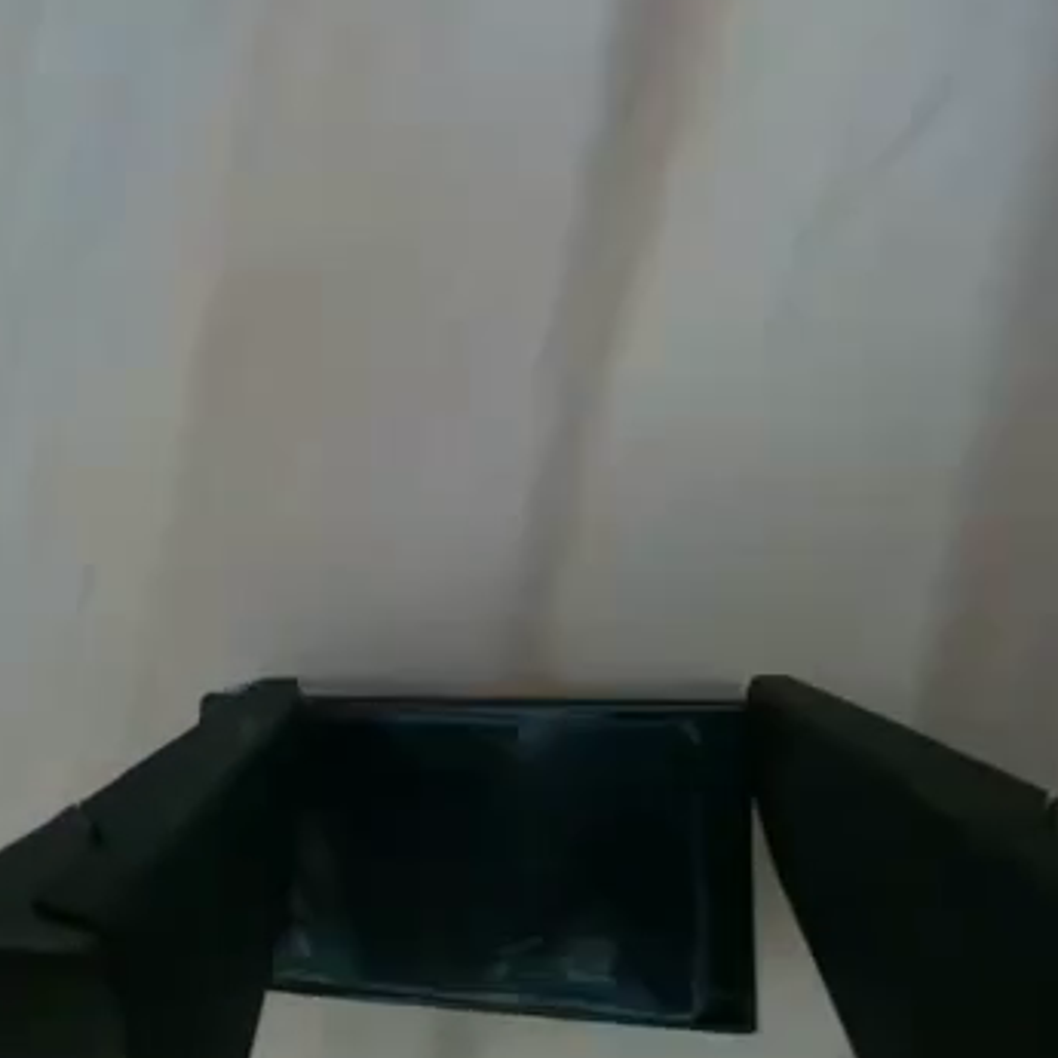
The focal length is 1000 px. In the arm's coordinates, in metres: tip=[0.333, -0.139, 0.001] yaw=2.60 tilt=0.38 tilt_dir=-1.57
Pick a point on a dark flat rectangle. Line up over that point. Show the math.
Dark flat rectangle: pixel (495, 866)
Where the gripper would land: (519, 711)
Error right in the image: about -0.002 m
Error up in the image: about -0.016 m
Image right, in the arm's axes = (cos(yaw), sin(yaw)) = (cos(2.60), sin(2.60)) = (-0.857, 0.516)
Image up, in the arm's axes = (-sin(yaw), cos(yaw)) = (-0.516, -0.857)
Move = error right * image right + error up * image up = -0.002 * (-0.857, 0.516) + (-0.016) * (-0.516, -0.857) = (0.010, 0.013) m
Target = tip + move = (0.333, -0.139) + (0.010, 0.013) = (0.343, -0.126) m
Length of the move = sqrt(0.010^2 + 0.013^2) = 0.016 m
Already lined up (within 0.02 m)? 0.016 < 0.02, so yes
